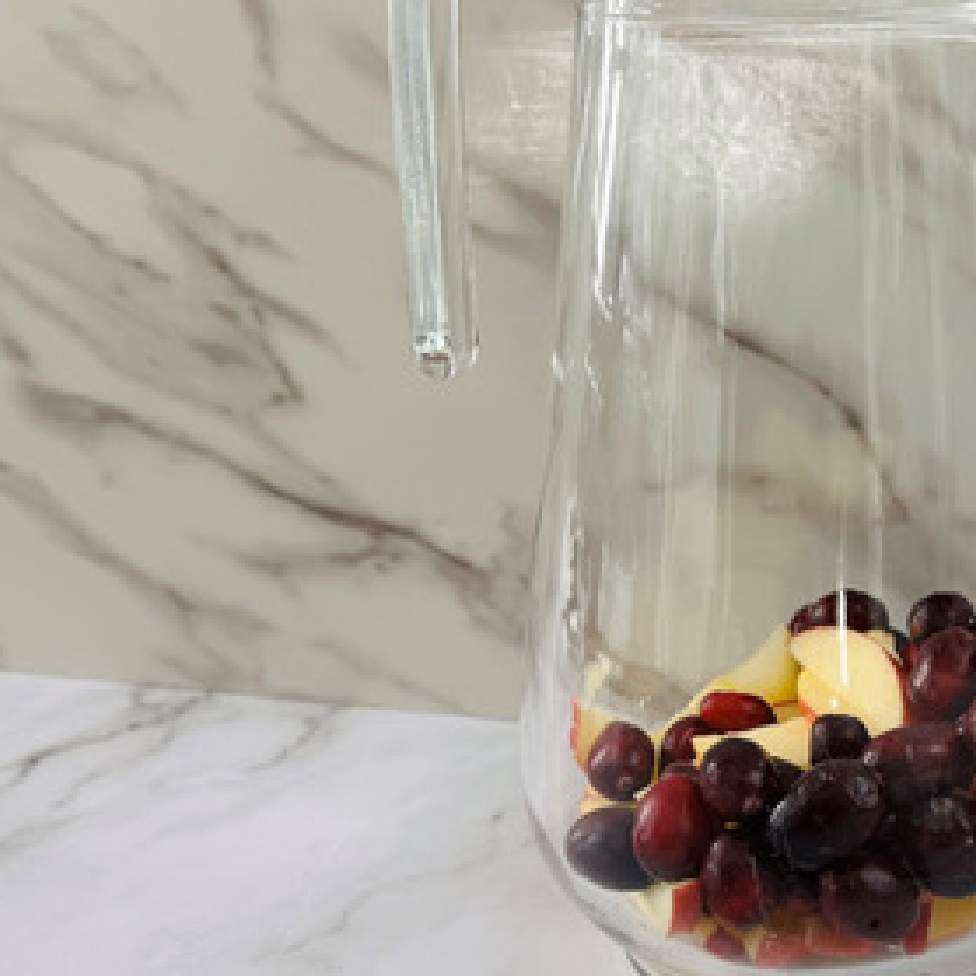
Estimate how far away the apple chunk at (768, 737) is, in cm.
56.0
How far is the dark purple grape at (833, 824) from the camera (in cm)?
54.3
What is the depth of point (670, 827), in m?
0.558
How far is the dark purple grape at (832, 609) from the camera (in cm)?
56.7
